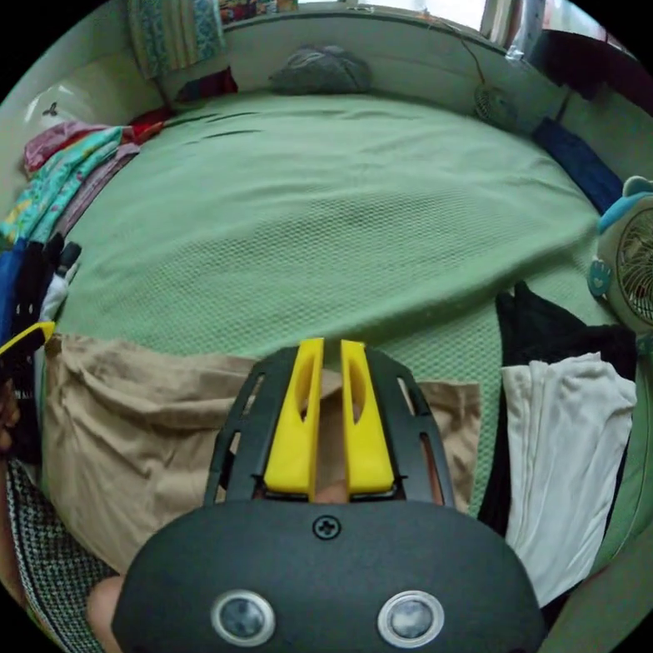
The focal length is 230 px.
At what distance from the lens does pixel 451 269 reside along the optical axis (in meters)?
0.262

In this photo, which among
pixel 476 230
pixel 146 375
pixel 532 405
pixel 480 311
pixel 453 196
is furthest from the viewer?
pixel 453 196

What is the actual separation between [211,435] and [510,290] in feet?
1.206

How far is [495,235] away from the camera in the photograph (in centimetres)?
29.3

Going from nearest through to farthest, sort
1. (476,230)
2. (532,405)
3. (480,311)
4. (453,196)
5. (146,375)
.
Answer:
(532,405) < (146,375) < (480,311) < (476,230) < (453,196)

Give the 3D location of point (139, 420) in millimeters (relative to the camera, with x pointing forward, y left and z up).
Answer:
(190, 201, -93)

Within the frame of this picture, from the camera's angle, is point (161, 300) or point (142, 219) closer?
point (161, 300)

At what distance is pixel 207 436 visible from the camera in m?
0.188

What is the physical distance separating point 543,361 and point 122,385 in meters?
0.469

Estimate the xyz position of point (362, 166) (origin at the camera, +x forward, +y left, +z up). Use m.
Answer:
(0.378, -0.064, 0.294)

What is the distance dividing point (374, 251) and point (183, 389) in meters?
0.265

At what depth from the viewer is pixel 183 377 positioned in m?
0.200

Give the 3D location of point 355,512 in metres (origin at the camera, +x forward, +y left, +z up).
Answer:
(0.043, -0.007, -0.043)

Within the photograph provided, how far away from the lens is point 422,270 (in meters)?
0.265

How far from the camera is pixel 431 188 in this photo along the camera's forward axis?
343 millimetres

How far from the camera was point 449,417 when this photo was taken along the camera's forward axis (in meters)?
0.177

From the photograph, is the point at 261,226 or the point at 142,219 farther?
the point at 142,219

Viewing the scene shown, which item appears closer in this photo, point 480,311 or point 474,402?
point 474,402

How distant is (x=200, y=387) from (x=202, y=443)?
0.054 meters

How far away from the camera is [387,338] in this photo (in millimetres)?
223

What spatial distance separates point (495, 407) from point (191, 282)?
0.373m

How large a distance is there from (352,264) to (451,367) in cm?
16.0

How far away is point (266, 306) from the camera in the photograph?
0.250 m
